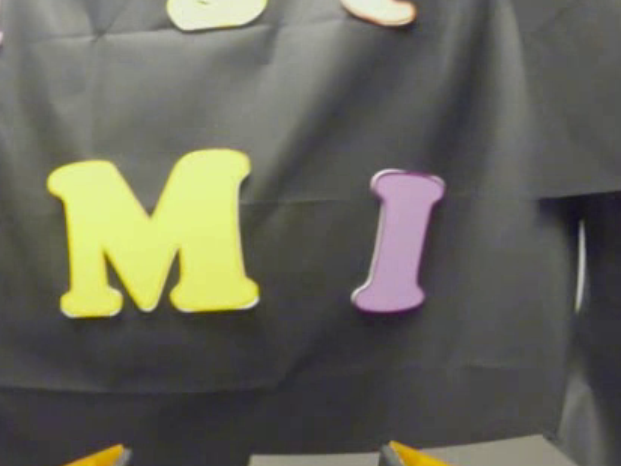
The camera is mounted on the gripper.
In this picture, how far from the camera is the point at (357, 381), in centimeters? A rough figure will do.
Approximately 45 cm

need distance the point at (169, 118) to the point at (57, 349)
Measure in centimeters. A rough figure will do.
Approximately 27 cm

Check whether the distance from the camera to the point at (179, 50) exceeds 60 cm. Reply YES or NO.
NO

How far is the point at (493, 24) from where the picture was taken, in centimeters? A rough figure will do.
Approximately 43 cm

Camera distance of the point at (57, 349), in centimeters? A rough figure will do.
Approximately 41 cm

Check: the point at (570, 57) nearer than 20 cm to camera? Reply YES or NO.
NO

